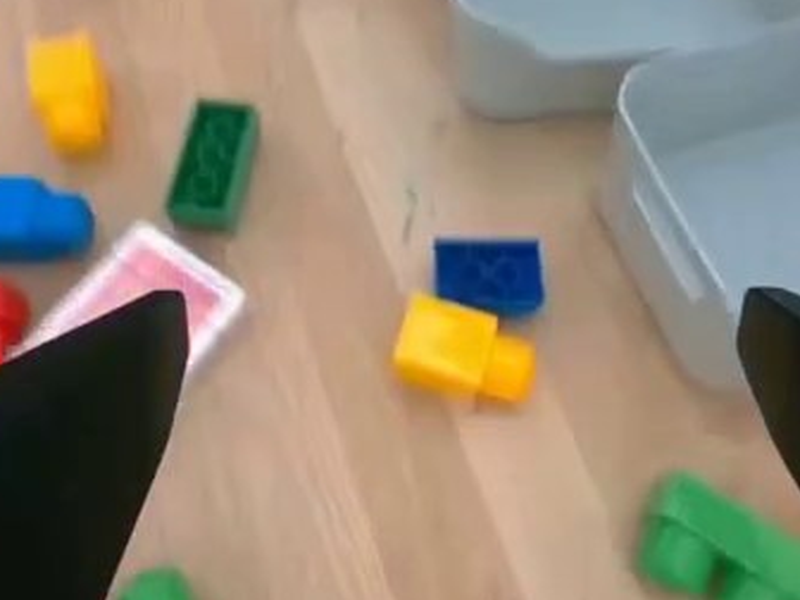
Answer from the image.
**Does the yellow block at [67, 79] measure over 4 inches across? Return JSON.**
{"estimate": false}

**Would the yellow block at [67, 79] need to be nudged right or left to be horizontally centred in the image? Return JSON.**
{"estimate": "right"}

